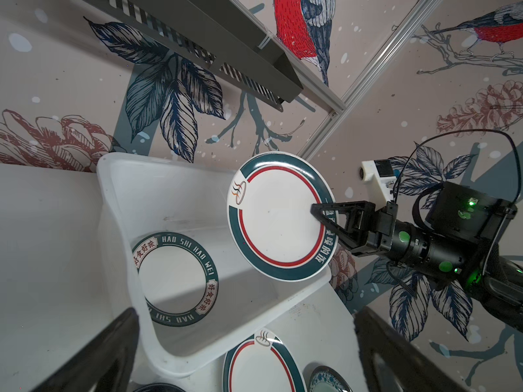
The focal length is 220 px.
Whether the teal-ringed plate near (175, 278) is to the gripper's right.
No.
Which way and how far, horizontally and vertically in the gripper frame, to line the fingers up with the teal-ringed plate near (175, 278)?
It's 5.3 inches to the left and 9.6 inches down in the gripper's frame.
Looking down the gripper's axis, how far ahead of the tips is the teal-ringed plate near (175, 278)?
That'd be 9.9 inches.
